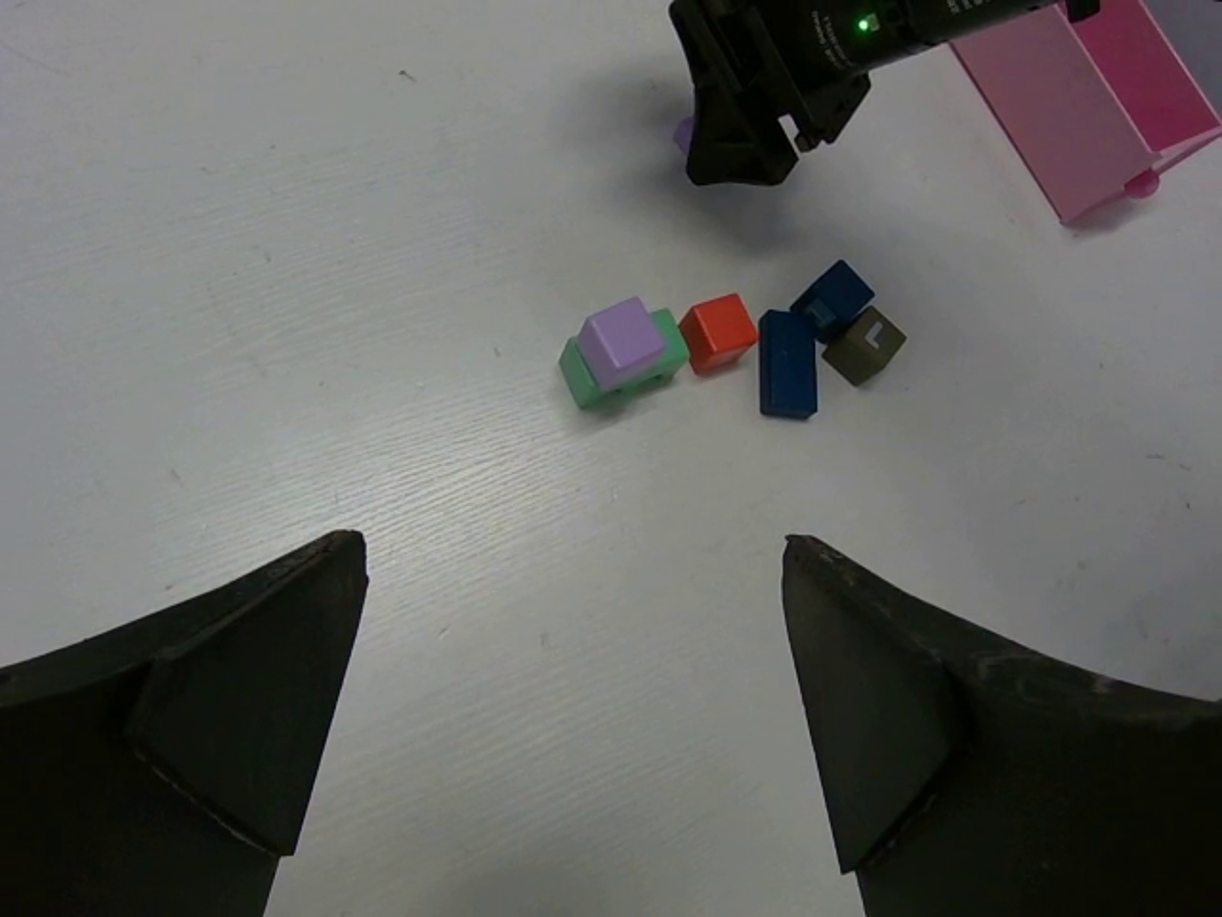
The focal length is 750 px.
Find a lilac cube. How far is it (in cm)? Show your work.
Position in the image: (621, 342)
Opposite edges: (587, 361), (654, 324)
Size in pixels = sqrt((654 - 587)**2 + (361 - 324)**2) = 77 px
Real size ~ 3.6 cm
Distance = focal length * real size / size in pixels = 750 * 3.6 / 77 = 35.1 cm
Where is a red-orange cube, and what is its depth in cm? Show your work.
Position in the image: (718, 329)
Opposite edges: (688, 343), (751, 322)
Size in pixels = sqrt((751 - 688)**2 + (343 - 322)**2) = 66 px
Real size ~ 3.6 cm
Distance = focal length * real size / size in pixels = 750 * 3.6 / 66 = 40.9 cm
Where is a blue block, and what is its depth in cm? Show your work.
Position in the image: (787, 344)
Opposite edges: (787, 312), (787, 417)
Size in pixels = 417 - 312 = 105 px
Real size ~ 6.2 cm
Distance = focal length * real size / size in pixels = 750 * 6.2 / 105 = 44.3 cm
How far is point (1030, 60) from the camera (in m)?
0.494
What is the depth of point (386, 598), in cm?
35.5
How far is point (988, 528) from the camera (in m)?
0.441
